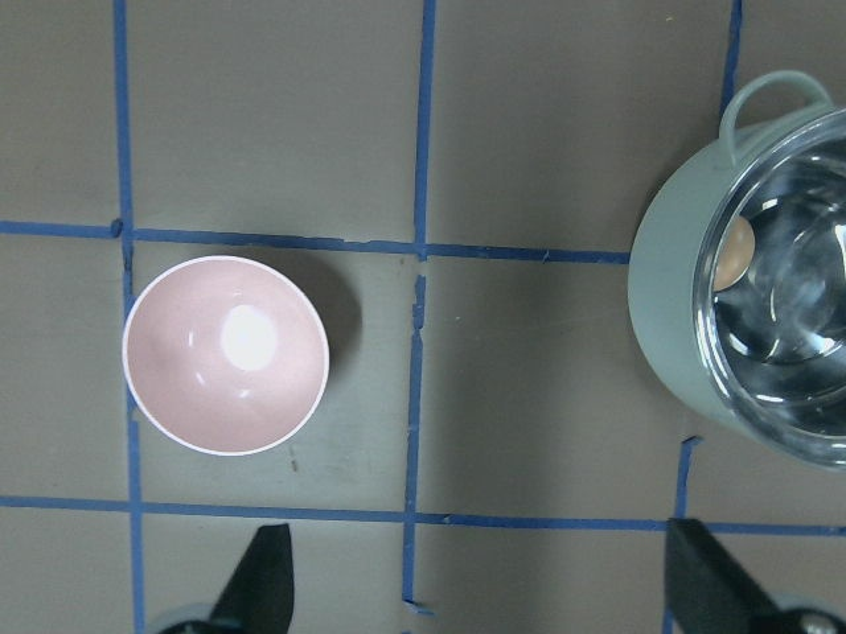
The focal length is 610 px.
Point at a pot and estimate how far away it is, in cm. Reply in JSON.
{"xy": [747, 346], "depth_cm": 48.3}
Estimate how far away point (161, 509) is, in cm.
53.6
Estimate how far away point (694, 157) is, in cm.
45.5
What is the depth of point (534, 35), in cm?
48.5
